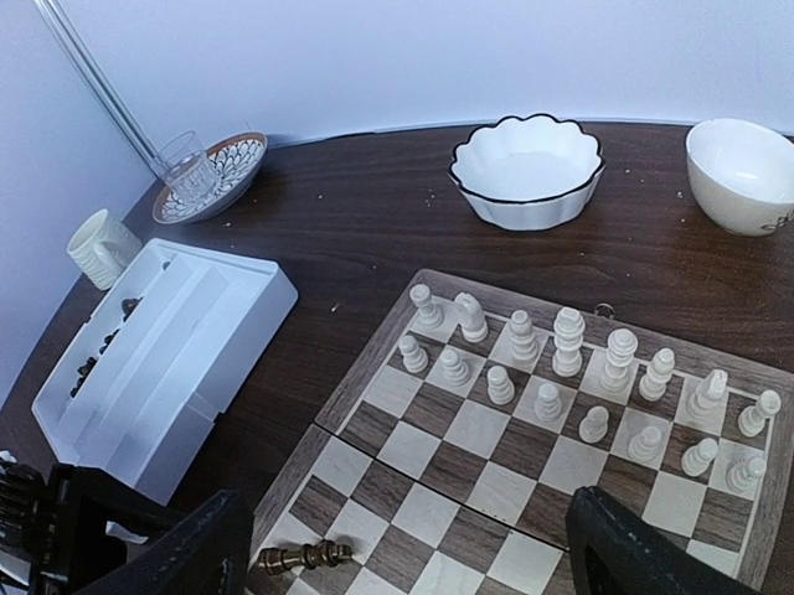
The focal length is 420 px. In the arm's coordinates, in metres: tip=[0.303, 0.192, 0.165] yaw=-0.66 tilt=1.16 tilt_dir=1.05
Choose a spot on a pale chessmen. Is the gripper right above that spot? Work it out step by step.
Pale chessmen: pixel (658, 377)
Spot straight below the gripper: (486, 558)
Error right in the image ≈ 0.105 m
Error up in the image ≈ 0.072 m
Image right, in the arm's axes = (cos(yaw), sin(yaw)) = (cos(-0.66), sin(-0.66)) = (0.790, -0.613)
Image up, in the arm's axes = (-sin(yaw), cos(yaw)) = (0.613, 0.790)
Move = error right · image right + error up · image up = 0.105 · (0.790, -0.613) + 0.072 · (0.613, 0.790) = (0.127, -0.007) m
Target = tip + move = (0.303, 0.192) + (0.127, -0.007) = (0.430, 0.185) m
Length of the move = √(0.127² + (-0.007)²) = 0.127 m
Lined up (within 0.02 m)? 0.127 ≥ 0.02, so no
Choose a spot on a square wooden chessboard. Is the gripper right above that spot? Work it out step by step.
Square wooden chessboard: pixel (444, 484)
Spot straight below the gripper: (486, 558)
Error right in the image ≈ -0.021 m
Error up in the image ≈ 0.045 m
Image right, in the arm's axes = (cos(yaw), sin(yaw)) = (cos(-0.66), sin(-0.66)) = (0.790, -0.613)
Image up, in the arm's axes = (-sin(yaw), cos(yaw)) = (0.613, 0.790)
Move = error right · image right + error up · image up = -0.021 · (0.790, -0.613) + 0.045 · (0.613, 0.790) = (0.011, 0.048) m
Target = tip + move = (0.303, 0.192) + (0.011, 0.048) = (0.314, 0.240) m
Length of the move = √(0.011² + 0.048²) = 0.049 m
Lined up (within 0.02 m)? 0.049 ≥ 0.02, so no
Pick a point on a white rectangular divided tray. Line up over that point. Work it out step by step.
White rectangular divided tray: pixel (175, 366)
Spot straight below the gripper: (486, 558)
Error right in the image ≈ -0.289 m
Error up in the image ≈ 0.175 m
Image right, in the arm's axes = (cos(yaw), sin(yaw)) = (cos(-0.66), sin(-0.66)) = (0.790, -0.613)
Image up, in the arm's axes = (-sin(yaw), cos(yaw)) = (0.613, 0.790)
Move = error right · image right + error up · image up = -0.289 · (0.790, -0.613) + 0.175 · (0.613, 0.790) = (-0.121, 0.315) m
Target = tip + move = (0.303, 0.192) + (-0.121, 0.315) = (0.182, 0.507) m
Length of the move = √((-0.121)² + 0.315²) = 0.337 m
Lined up already (within 0.02 m)? 0.337 ≥ 0.02, so no
